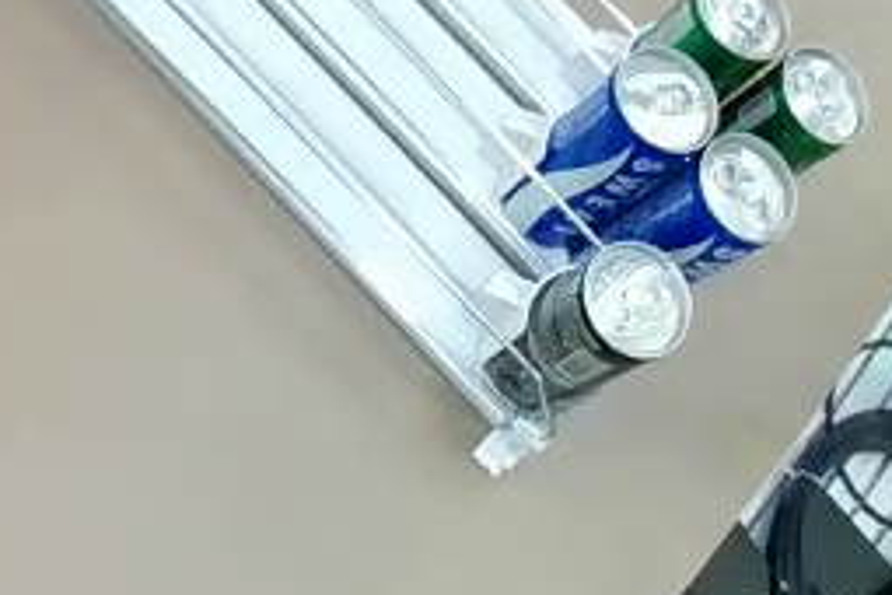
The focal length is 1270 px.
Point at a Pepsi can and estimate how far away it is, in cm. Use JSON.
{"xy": [631, 134], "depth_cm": 53.4}
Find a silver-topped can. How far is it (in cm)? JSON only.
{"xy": [610, 316], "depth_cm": 52.1}
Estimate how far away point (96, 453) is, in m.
0.577
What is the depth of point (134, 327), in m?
0.597
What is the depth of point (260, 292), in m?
0.617
